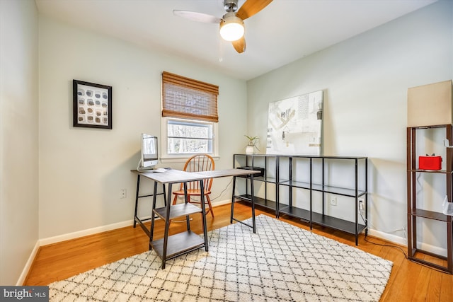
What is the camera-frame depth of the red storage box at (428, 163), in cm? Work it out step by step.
Opposite edges: (418, 162), (441, 162)
True size across the line of sight ≈ 20.5 cm
Size in pixels = 441 − 418 = 23 px
Focal length ≈ 200 px
Distance from the camera = focal length × true size ÷ size in pixels = 200 × 20.5 ÷ 23 = 178.3 cm
